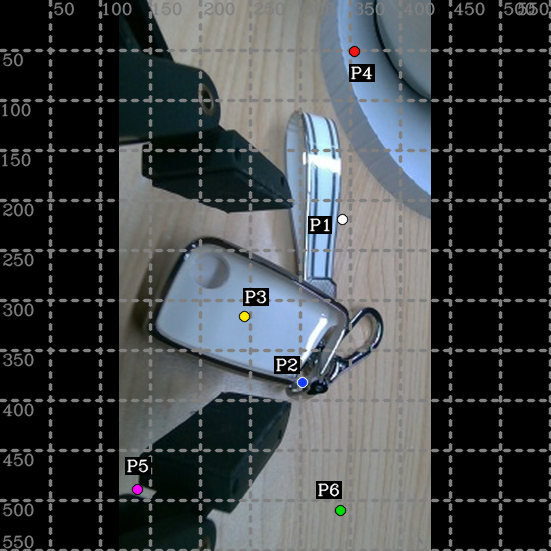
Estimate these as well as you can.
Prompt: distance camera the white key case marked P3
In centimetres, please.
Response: 11.1

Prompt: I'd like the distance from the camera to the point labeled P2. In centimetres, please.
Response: 11.7

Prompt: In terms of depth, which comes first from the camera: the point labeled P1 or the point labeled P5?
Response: point labeled P5

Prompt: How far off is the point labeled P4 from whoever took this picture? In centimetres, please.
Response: 15.6

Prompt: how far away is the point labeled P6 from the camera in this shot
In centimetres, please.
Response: 13.6

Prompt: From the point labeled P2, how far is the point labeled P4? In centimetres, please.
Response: 15.7

